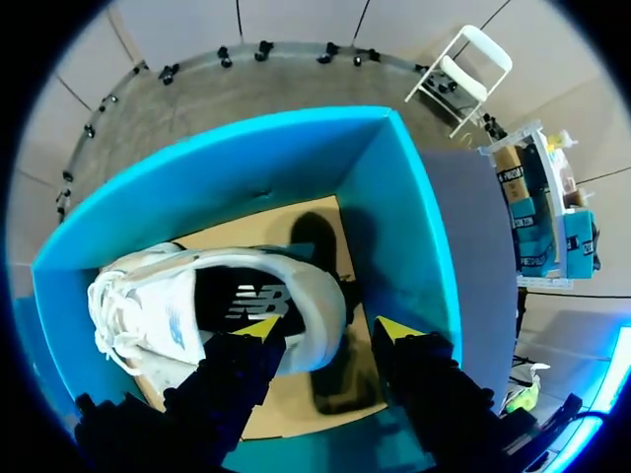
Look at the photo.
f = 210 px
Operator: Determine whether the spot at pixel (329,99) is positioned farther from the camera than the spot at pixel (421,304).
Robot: Yes
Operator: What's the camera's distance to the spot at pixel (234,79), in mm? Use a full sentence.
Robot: The distance from the camera to the spot at pixel (234,79) comes out to 986 mm.
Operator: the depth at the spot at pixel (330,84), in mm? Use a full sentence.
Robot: The range from the camera to the spot at pixel (330,84) is 1093 mm.
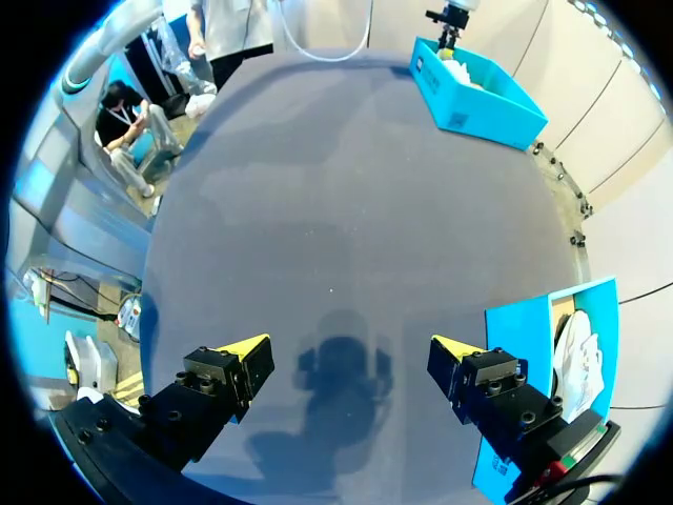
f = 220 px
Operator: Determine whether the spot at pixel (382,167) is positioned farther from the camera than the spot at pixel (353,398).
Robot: Yes
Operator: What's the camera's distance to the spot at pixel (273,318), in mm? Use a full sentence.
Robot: The distance from the camera to the spot at pixel (273,318) comes out to 299 mm.
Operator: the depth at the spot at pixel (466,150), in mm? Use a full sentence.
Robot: The range from the camera to the spot at pixel (466,150) is 412 mm.
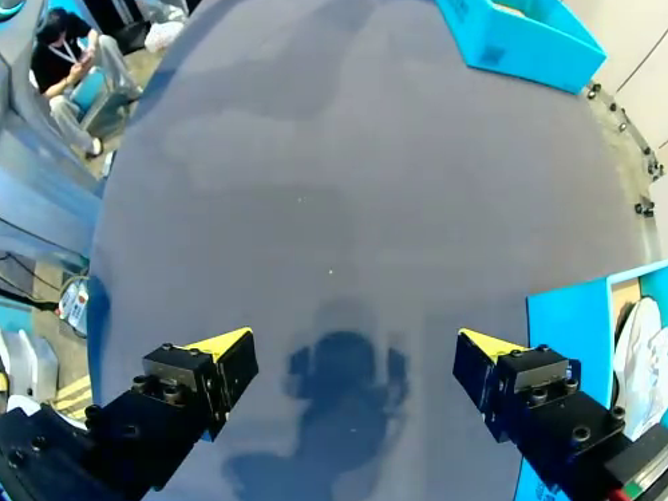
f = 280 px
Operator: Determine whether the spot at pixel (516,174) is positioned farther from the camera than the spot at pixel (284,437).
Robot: Yes
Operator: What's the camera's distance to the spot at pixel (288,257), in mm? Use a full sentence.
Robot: The distance from the camera to the spot at pixel (288,257) comes out to 324 mm.
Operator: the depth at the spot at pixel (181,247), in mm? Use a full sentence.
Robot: The range from the camera to the spot at pixel (181,247) is 333 mm.
